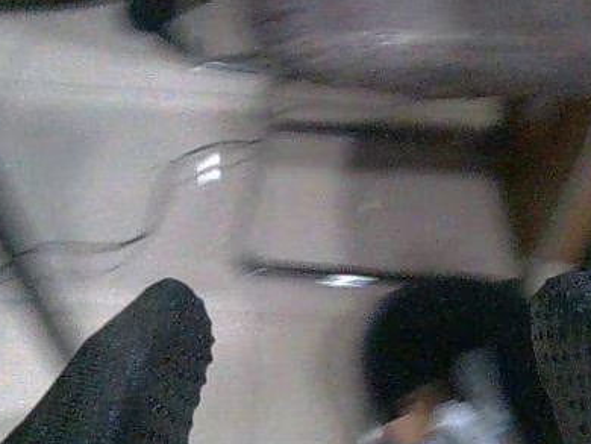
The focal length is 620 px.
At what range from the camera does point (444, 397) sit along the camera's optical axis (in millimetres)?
747

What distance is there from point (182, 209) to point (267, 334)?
0.290 meters

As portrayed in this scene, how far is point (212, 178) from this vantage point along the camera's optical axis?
1.135 metres

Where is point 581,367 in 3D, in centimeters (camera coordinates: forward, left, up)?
(8.4, -4.0, -2.1)

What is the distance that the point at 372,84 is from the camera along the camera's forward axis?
720 millimetres

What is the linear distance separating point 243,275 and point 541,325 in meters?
0.903

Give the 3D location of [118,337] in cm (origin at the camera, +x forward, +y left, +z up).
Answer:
(8.0, 2.3, -1.5)

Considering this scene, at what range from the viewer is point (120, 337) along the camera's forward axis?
0.079 metres

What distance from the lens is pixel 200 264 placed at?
1000 mm

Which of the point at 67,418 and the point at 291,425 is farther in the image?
the point at 291,425

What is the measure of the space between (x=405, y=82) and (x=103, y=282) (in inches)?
21.95

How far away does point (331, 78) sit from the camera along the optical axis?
2.342 ft

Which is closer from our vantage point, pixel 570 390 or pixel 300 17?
pixel 570 390

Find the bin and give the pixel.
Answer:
(453, 346)

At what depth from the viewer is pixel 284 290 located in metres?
0.974

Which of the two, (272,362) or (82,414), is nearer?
(82,414)

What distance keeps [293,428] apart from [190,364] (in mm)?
783

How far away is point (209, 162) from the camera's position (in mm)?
1163
